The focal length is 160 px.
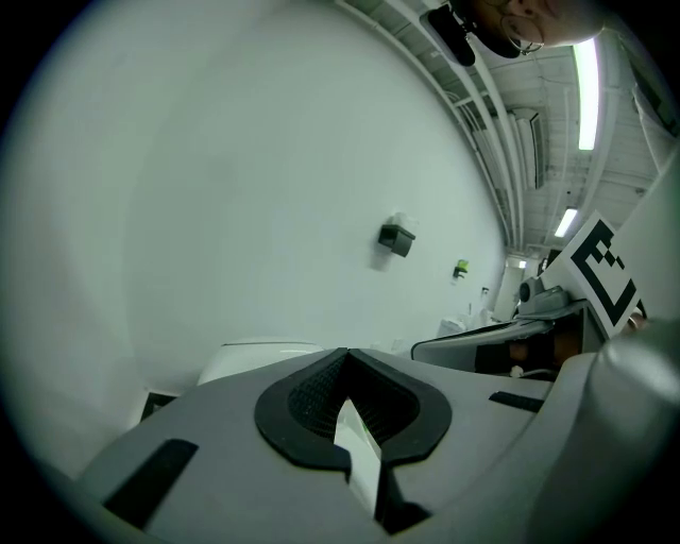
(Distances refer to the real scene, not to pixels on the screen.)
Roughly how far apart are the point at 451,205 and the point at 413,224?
29.31 inches

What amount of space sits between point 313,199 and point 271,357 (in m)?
0.565

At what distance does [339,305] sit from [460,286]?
1650mm

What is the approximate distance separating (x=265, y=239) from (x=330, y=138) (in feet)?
1.669

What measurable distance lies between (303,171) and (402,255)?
2.006 feet

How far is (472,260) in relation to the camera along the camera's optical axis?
1.739 metres

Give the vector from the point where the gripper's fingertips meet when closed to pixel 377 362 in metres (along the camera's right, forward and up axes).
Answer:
(0.012, -0.022, -0.001)

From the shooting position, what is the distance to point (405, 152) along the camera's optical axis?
0.799 meters

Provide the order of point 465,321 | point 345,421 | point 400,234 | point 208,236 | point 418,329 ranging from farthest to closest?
point 418,329, point 465,321, point 400,234, point 208,236, point 345,421

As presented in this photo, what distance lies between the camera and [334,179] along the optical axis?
0.627m

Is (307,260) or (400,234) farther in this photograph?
(400,234)

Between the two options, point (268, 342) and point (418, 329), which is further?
point (418, 329)

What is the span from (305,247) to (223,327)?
456 mm

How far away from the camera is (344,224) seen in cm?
70.4

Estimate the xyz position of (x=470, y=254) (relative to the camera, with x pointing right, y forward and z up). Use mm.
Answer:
(1534, 1658, 211)

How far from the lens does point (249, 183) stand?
1.528ft

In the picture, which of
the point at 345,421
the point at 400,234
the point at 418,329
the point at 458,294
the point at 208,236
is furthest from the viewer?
the point at 458,294

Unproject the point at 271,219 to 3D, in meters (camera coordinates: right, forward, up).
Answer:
(-0.263, 0.538, 0.191)

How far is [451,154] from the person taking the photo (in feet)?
3.538

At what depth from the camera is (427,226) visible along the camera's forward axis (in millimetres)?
1045

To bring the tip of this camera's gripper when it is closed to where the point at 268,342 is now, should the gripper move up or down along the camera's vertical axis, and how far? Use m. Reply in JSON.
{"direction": "down", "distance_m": 0.125}

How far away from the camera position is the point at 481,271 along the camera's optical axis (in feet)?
7.001

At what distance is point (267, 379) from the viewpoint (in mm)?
61

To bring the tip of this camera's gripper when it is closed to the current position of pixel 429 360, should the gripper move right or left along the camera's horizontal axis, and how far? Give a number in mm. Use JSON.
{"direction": "right", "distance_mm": 64}

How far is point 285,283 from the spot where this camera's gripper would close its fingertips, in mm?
562

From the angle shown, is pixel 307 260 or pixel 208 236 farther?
pixel 307 260

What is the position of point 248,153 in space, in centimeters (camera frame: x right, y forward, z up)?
(-33.3, 43.4, 41.2)
